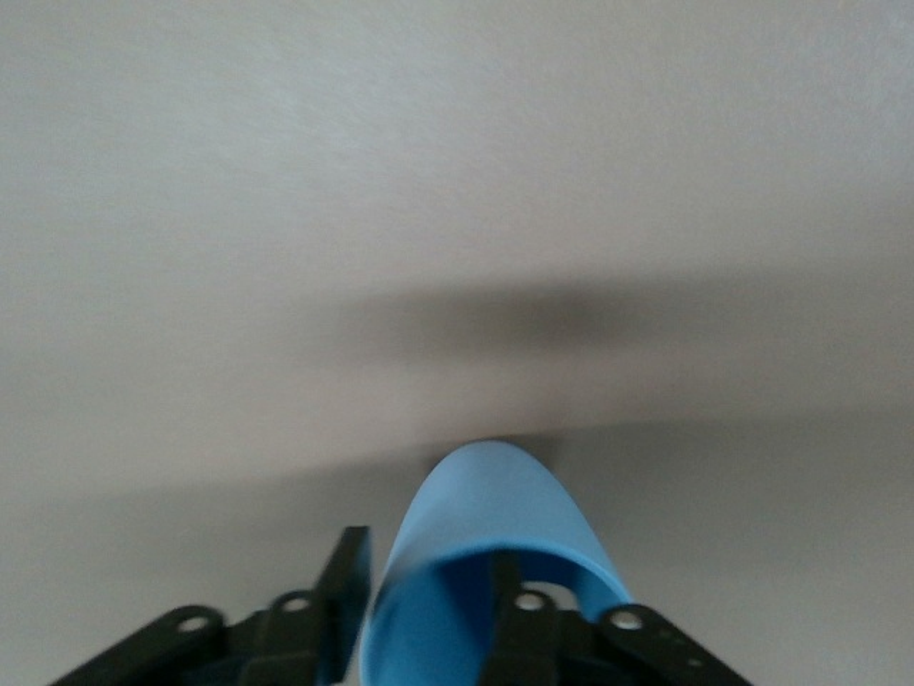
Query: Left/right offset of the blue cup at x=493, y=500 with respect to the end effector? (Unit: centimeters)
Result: Estimate: 2.0cm to the right.
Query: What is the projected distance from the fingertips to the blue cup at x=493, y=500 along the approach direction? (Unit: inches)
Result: Roughly 0.4in ahead of the tips.
